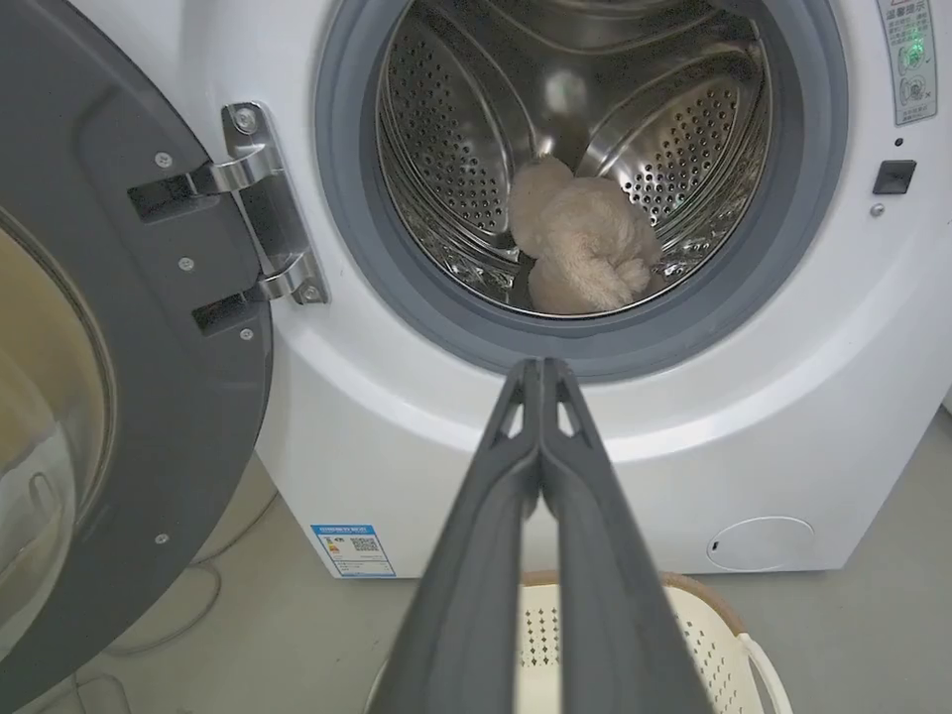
Could a parallel gripper set to 300 millimetres close around the fluffy cream plush toy at column 579, row 229? -> Yes
